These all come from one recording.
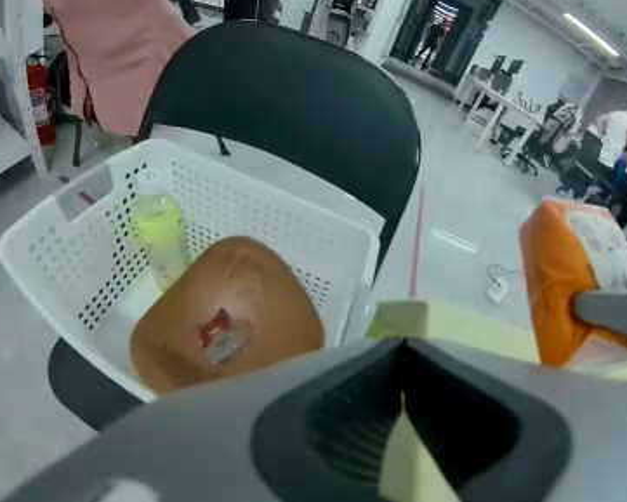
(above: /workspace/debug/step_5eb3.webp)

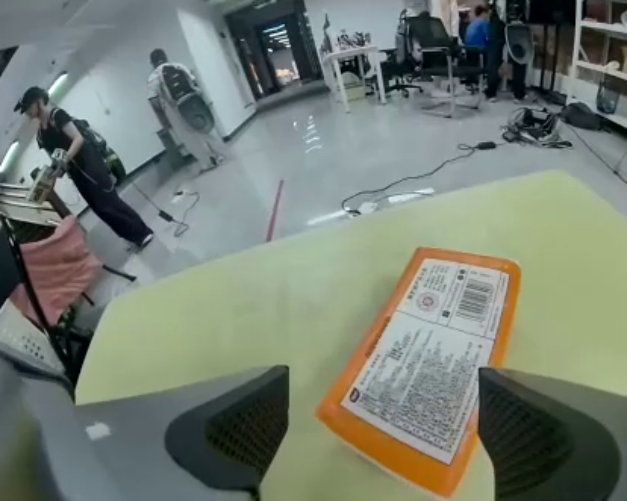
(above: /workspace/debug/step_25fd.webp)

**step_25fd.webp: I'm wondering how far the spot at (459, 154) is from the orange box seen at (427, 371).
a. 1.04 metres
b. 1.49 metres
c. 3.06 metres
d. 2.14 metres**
b

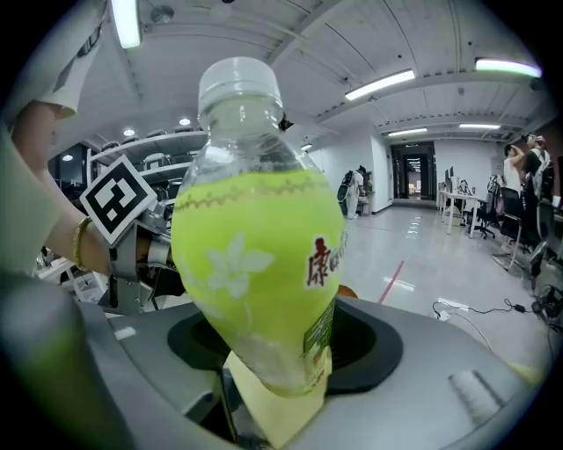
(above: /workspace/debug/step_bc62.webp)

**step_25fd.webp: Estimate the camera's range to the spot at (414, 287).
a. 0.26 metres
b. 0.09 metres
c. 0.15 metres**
c

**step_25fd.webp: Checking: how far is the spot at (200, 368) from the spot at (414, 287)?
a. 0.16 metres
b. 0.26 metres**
b

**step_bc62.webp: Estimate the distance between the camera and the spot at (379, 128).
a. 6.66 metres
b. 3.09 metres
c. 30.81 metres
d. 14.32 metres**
b

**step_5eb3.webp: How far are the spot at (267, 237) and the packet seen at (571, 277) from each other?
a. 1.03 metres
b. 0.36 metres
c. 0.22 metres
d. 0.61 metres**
b

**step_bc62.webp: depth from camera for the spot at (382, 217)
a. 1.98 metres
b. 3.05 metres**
b

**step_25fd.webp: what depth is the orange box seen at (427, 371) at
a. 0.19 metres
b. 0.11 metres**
b

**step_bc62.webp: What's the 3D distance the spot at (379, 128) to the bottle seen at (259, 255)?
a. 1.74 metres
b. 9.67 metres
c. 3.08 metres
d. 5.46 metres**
d

